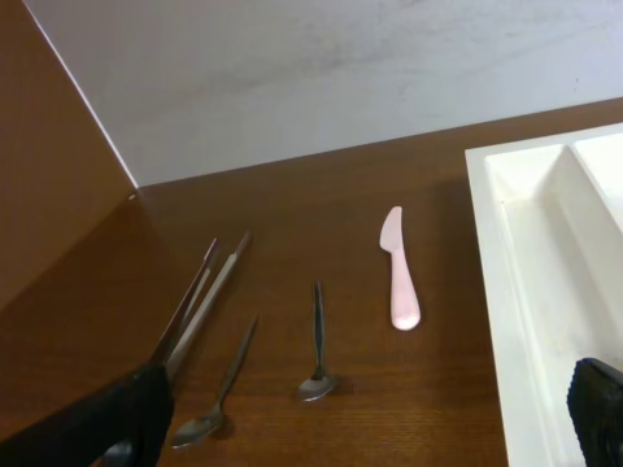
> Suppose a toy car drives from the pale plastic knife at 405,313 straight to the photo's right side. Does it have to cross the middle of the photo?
no
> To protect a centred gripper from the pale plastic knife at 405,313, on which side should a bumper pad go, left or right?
right
